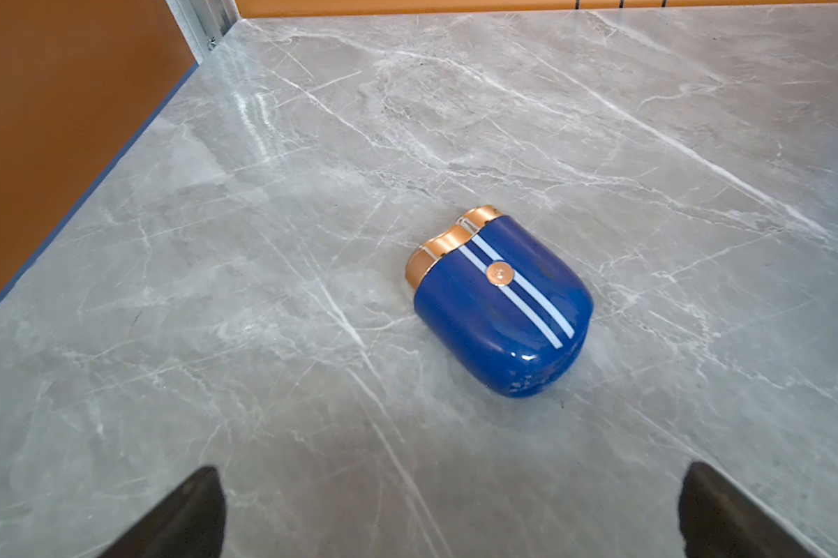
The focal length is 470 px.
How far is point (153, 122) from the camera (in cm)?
31.5
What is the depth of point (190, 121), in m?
0.314
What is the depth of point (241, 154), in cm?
28.6
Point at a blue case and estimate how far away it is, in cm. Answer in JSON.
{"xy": [504, 303], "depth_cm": 16.7}
